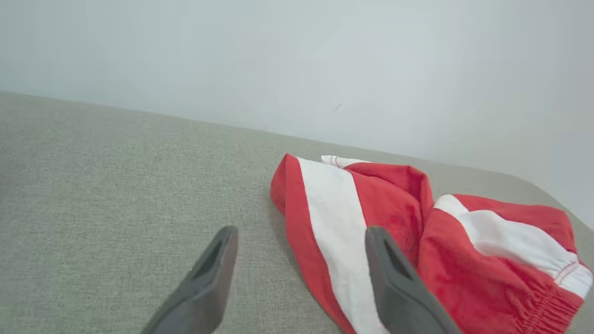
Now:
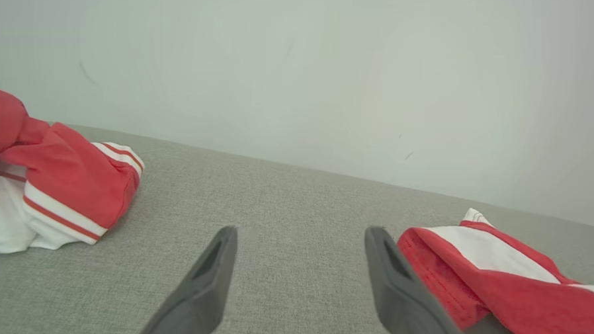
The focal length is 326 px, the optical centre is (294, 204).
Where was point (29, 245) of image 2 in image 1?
out of view
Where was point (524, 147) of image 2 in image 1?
[446, 98]
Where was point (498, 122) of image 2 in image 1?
[422, 72]
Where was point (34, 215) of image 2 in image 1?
out of view
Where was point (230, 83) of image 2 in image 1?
[121, 21]
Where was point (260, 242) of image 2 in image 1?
[150, 223]
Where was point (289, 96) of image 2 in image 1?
[197, 39]
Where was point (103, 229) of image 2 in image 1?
out of view
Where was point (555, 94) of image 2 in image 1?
[477, 43]
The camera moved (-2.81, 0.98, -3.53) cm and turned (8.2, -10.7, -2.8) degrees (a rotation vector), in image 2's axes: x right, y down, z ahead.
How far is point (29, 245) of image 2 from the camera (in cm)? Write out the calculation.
Same point in image 1: out of view, so can't triangulate
Depth ≈ 20.4 cm
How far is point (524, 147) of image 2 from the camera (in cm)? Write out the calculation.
Same point in image 1: (446, 98)
Lens distortion: small
Without the rotation = (446, 98) rotated by (-8.2, 10.7, 2.8) degrees = (525, 148)
Parallax in x = 525 - 524 = 1 px, too small to triangulate
Depth ≈ 60.6 cm
